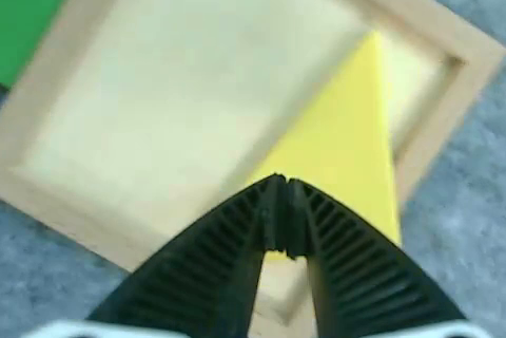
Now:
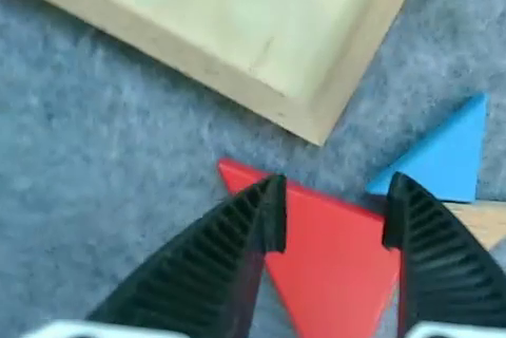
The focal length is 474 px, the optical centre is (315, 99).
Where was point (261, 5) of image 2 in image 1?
hidden
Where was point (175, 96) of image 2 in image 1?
hidden
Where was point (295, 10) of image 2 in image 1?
hidden
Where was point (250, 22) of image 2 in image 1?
hidden
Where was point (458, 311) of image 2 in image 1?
on the gripper
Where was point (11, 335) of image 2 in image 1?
out of view
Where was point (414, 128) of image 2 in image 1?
hidden
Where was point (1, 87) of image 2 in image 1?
out of view
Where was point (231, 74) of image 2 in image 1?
hidden
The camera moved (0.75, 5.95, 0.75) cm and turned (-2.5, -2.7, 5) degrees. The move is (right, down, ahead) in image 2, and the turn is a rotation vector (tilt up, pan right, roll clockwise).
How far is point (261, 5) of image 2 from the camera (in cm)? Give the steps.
Same point in image 1: hidden, so can't triangulate
Depth by eye: about 14.6 cm
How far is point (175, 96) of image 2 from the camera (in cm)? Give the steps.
Same point in image 1: hidden, so can't triangulate
Depth by eye: about 15.2 cm
